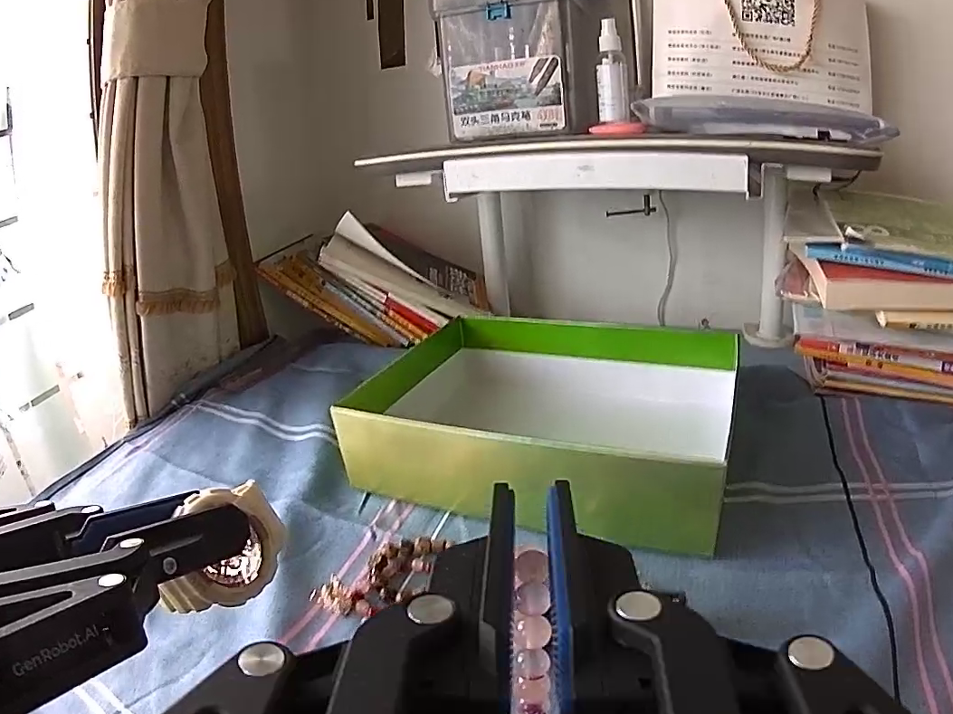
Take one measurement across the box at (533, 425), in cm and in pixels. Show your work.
Real size ≈ 31.1 cm
Endpoints: (333, 406), (728, 445)
Size in the image = √((728 - 333)² + (445 - 406)²) = 397 px
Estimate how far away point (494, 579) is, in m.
0.086
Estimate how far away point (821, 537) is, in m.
0.320
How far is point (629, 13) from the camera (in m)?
0.582
